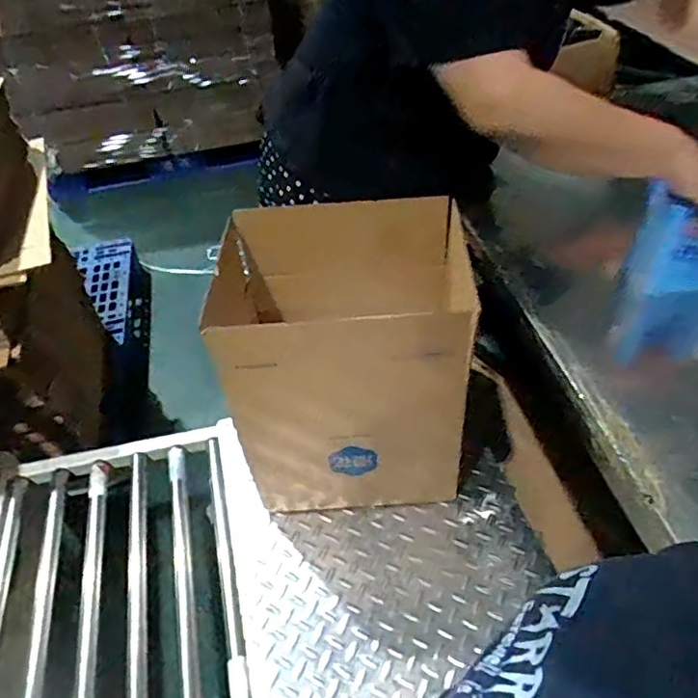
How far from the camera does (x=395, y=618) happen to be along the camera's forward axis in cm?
88.3

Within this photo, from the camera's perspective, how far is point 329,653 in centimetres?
86.0

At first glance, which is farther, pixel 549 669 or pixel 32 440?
pixel 32 440

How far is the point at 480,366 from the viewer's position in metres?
1.542

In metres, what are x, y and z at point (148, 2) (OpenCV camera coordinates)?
(-0.786, -1.363, 2.277)

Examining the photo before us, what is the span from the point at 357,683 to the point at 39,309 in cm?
136.7

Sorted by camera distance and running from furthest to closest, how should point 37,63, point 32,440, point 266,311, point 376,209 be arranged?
point 37,63, point 32,440, point 266,311, point 376,209

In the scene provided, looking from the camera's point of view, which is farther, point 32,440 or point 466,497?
point 32,440

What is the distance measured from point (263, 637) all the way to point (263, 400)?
1.244ft

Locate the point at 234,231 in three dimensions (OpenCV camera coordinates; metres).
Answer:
(-0.186, -0.191, 0.944)

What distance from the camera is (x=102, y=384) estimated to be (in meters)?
1.801

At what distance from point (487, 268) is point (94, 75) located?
2163mm

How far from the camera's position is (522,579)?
904 millimetres

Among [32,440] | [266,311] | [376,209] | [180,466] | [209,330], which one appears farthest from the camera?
[32,440]

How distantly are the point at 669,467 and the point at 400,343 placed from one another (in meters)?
0.331

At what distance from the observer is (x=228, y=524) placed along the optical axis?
3.283 ft

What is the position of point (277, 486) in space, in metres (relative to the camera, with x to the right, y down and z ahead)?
(-0.121, 0.231, 0.973)

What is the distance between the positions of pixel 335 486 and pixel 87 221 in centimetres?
222.0

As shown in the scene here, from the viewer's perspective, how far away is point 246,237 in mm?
964

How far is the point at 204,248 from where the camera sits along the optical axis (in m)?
2.307

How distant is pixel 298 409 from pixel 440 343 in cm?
22.6

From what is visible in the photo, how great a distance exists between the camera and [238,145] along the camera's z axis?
8.786 feet

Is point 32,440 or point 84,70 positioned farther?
point 84,70
